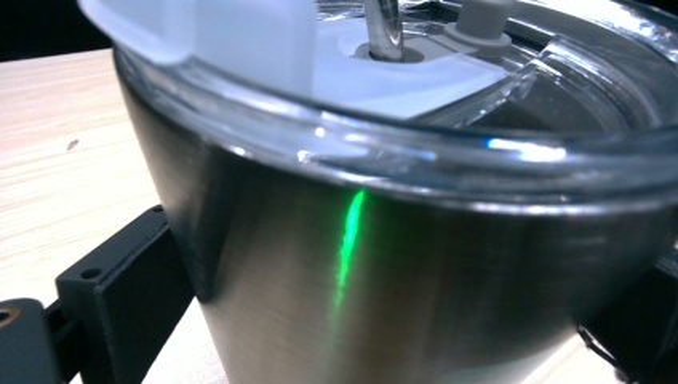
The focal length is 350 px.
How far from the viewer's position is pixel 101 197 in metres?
0.248

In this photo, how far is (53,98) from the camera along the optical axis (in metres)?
0.347

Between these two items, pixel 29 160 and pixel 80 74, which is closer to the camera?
pixel 29 160

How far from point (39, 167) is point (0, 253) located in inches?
3.45

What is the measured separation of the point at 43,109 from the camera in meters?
0.330

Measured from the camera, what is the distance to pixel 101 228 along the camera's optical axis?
8.93 inches

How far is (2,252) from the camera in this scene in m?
0.208

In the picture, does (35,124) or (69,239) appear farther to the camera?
(35,124)

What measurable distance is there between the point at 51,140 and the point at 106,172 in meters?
0.076

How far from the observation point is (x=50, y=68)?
0.400 metres

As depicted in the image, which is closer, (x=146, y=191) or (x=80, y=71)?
(x=146, y=191)

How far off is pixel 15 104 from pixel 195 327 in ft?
1.059

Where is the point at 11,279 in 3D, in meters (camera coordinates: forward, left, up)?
(0.196, 0.186, -0.049)

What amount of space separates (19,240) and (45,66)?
0.294 meters

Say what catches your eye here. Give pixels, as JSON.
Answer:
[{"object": "tumbler", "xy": [414, 288]}, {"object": "shiny metal straw", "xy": [386, 24]}]

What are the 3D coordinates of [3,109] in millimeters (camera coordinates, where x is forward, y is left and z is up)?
(326, 316, 78)

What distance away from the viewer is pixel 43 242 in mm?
215

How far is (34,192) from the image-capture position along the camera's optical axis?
247mm
